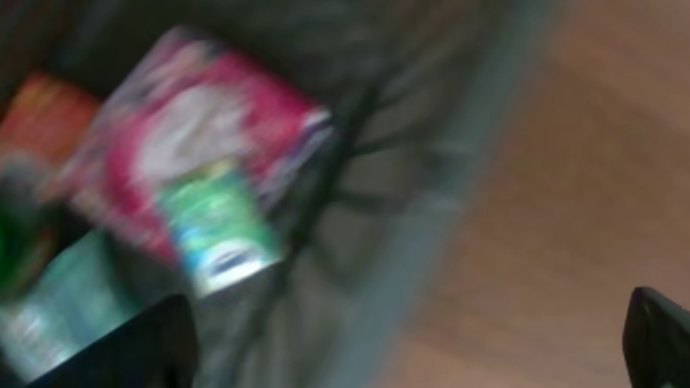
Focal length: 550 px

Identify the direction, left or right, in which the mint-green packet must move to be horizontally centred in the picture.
Right
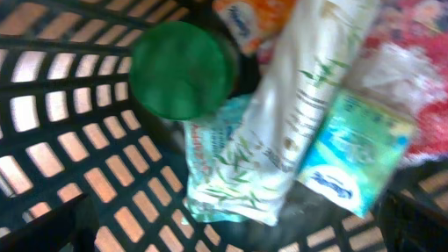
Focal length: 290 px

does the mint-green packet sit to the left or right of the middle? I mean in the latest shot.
Right
